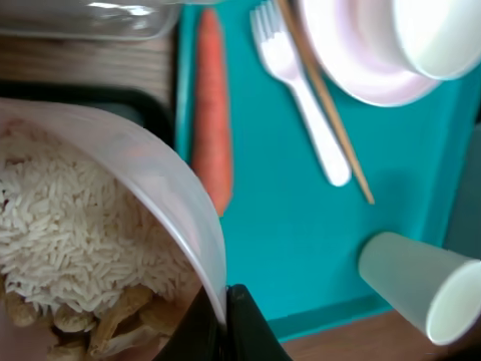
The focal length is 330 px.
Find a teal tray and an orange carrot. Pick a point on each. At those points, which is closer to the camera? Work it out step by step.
Teal tray: pixel (298, 222), depth ≈ 27.9 cm
Orange carrot: pixel (210, 143), depth ≈ 20.5 cm
Comparison: 20.5 < 27.9
Closer to the camera: orange carrot
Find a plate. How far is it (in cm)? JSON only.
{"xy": [378, 83], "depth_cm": 26.8}
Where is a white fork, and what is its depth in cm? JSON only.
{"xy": [276, 45], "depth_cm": 22.0}
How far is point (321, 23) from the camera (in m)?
0.23
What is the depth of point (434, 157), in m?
0.33
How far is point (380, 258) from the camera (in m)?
0.30
